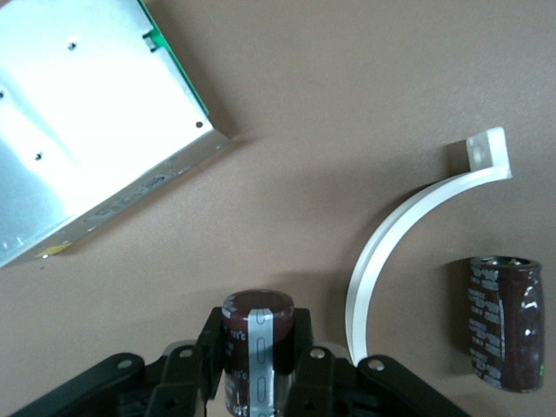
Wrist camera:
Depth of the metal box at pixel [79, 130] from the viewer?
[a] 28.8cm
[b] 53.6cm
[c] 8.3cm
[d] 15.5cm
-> d
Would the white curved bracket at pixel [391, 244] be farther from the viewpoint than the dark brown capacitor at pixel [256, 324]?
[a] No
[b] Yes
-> b
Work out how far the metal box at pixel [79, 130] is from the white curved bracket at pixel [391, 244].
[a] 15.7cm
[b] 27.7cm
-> a
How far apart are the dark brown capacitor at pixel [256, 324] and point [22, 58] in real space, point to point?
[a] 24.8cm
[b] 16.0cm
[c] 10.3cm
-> b
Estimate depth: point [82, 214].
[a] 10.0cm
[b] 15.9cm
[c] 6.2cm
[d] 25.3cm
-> b
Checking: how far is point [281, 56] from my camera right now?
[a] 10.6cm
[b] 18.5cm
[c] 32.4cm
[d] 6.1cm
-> b
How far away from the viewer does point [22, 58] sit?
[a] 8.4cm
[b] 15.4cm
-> b
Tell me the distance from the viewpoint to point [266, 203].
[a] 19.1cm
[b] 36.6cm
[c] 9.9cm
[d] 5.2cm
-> a
